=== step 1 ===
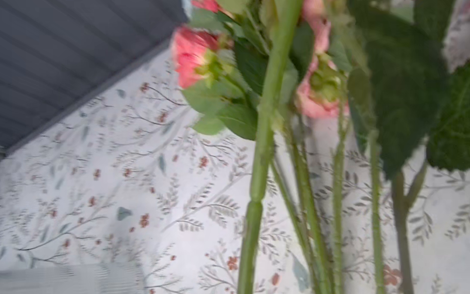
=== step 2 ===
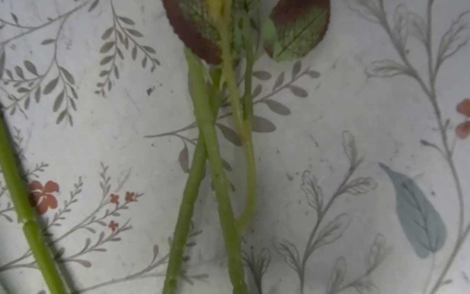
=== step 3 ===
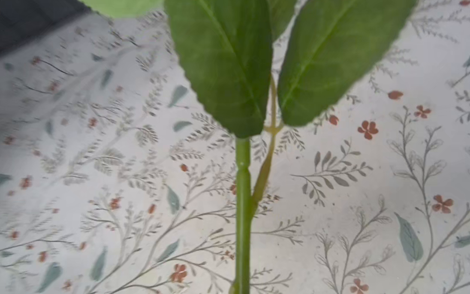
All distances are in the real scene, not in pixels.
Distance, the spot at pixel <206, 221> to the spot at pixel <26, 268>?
Around 21.3 cm, point to point.
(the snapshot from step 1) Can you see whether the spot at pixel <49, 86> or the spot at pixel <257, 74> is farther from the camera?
It's the spot at pixel <49, 86>.
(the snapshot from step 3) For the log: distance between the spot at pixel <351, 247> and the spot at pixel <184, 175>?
Around 16.9 cm, point to point.
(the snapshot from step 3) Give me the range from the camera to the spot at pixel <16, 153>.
Approximately 39.2 cm.
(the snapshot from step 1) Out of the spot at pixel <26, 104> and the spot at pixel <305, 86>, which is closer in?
The nearer one is the spot at pixel <305, 86>.
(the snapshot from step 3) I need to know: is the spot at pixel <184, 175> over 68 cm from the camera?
nope
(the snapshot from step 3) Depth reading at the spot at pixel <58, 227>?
It's roughly 32.3 cm from the lens.
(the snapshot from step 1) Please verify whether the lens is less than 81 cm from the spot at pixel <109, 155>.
yep
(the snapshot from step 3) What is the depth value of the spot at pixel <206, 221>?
Approximately 27.0 cm.
